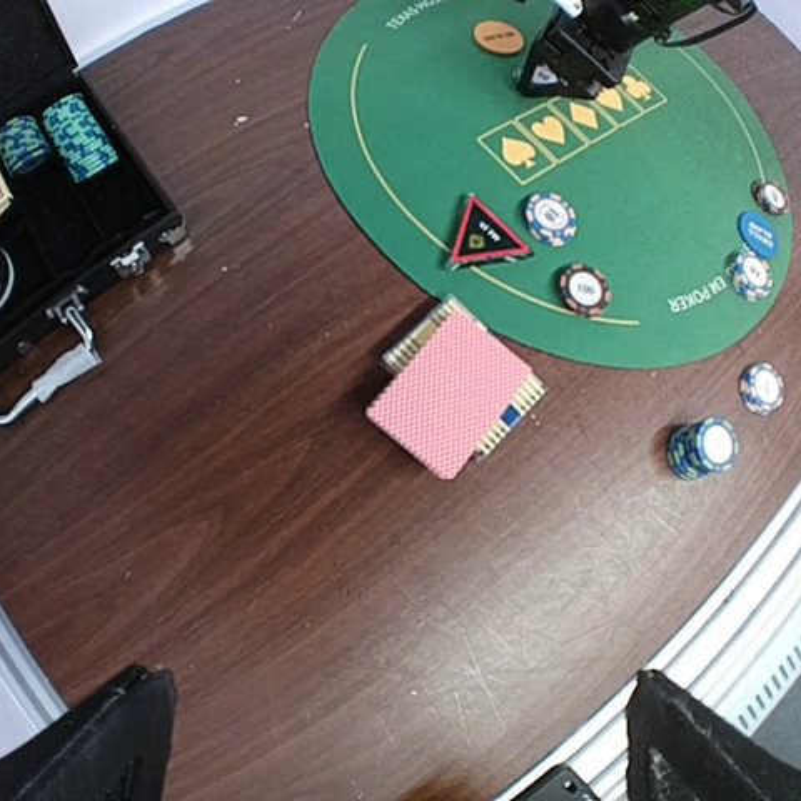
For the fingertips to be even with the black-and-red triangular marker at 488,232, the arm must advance 13.7 in.
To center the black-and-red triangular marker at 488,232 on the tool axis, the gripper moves 2.7 in to the right and 1.9 in up.
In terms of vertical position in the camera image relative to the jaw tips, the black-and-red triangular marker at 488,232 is further up.
